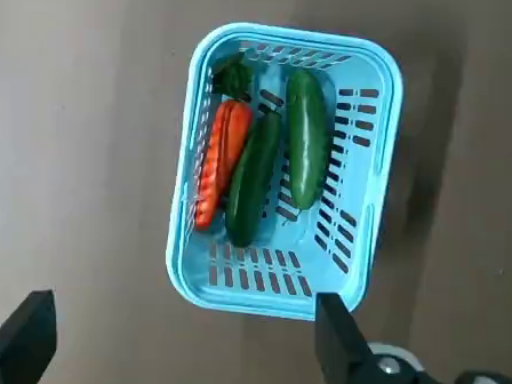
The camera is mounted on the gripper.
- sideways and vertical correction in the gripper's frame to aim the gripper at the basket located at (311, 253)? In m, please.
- 0.129 meters to the right and 0.128 meters down
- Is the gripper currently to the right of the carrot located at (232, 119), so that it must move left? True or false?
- false
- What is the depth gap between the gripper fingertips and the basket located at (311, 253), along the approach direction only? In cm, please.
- about 37.8 centimeters
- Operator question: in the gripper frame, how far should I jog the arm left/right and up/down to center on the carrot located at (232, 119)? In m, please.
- 0.030 meters to the right and 0.038 meters up
